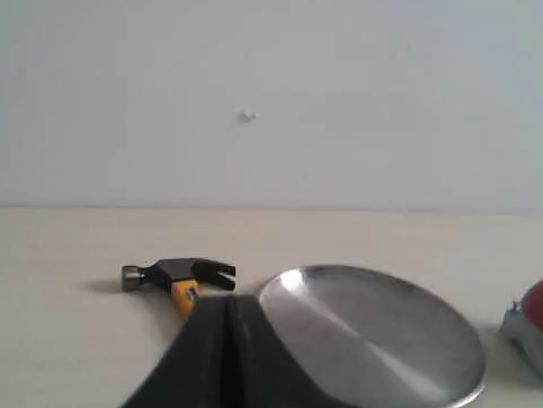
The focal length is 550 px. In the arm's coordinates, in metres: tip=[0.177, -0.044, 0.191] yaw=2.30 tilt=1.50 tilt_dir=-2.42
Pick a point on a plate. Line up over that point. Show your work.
Plate: pixel (373, 338)
Where the gripper would land: below the image
Offset right in the image ≈ 0.157 m
Offset up in the image ≈ 0.299 m
Image right, in the arm's axes = (cos(yaw), sin(yaw)) = (cos(2.30), sin(2.30)) = (-0.666, 0.746)
Image up, in the arm's axes = (-sin(yaw), cos(yaw)) = (-0.746, -0.666)
Move = offset right × image right + offset up × image up = 0.157 × (-0.666, 0.746) + 0.299 × (-0.746, -0.666) = (-0.328, -0.082) m
New position = tip + move = (0.177, -0.044) + (-0.328, -0.082) = (-0.151, -0.126) m
Distance to move = √((-0.328)² + (-0.082)²) = 0.338 m
Lined up to begin with (within 0.02 m)? 0.338 ≥ 0.02, so no
